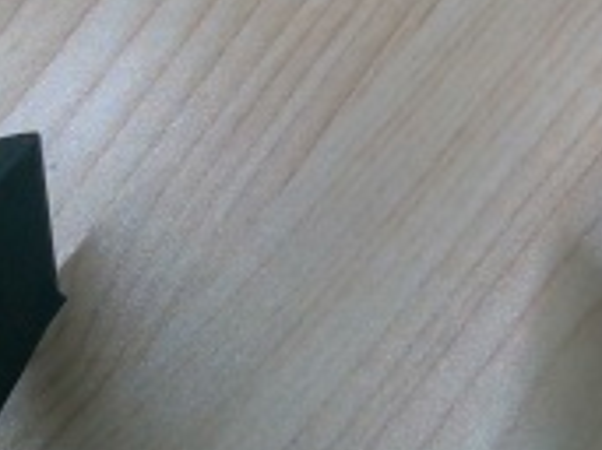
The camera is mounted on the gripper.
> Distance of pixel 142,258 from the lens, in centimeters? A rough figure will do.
10 centimeters
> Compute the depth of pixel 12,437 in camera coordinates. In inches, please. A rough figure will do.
4 inches
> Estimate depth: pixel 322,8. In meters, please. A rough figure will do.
0.12 meters
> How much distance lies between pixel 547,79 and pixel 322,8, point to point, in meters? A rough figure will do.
0.04 meters
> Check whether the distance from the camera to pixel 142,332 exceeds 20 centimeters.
No
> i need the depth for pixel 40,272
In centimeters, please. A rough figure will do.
9 centimeters
